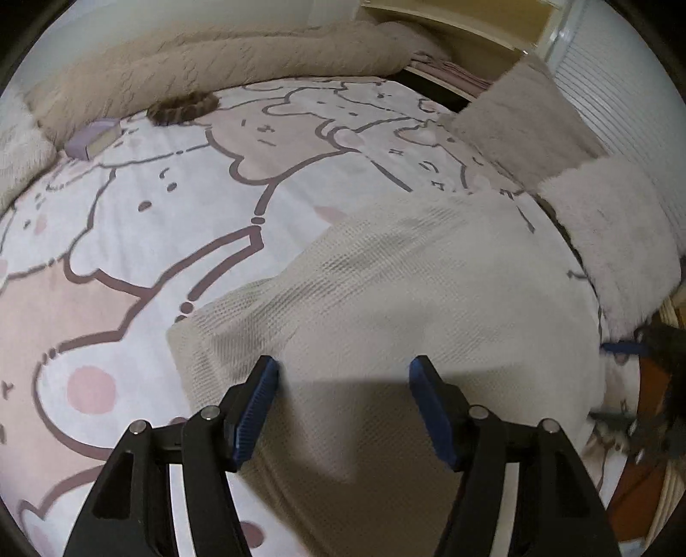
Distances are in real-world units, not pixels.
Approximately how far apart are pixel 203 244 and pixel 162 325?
0.316 feet

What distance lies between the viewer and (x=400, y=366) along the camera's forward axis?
13.8 cm

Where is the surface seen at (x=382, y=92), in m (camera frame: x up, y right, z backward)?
(0.623, 0.130, -0.634)

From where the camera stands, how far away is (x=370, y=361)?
13.9 cm

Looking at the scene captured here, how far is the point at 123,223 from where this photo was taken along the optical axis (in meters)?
0.238

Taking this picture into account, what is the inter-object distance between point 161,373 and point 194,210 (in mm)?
191

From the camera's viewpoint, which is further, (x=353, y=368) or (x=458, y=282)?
(x=458, y=282)

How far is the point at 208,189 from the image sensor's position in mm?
292

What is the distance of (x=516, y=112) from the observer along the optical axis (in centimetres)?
45.3

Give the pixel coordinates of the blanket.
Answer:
(214,56)

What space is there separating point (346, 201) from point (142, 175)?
0.314 metres

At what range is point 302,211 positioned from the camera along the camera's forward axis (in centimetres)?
30.0

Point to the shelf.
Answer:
(471, 30)

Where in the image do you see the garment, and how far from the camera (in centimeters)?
(428, 291), 16.5 centimeters

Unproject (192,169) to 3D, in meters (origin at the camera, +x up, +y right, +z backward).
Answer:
(0.181, -0.215, -0.308)

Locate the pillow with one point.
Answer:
[608,231]

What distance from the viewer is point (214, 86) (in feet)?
1.445

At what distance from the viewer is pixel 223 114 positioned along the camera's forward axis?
0.412m

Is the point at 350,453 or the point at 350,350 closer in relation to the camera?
the point at 350,453

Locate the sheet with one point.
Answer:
(171,205)

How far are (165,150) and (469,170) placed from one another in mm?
595
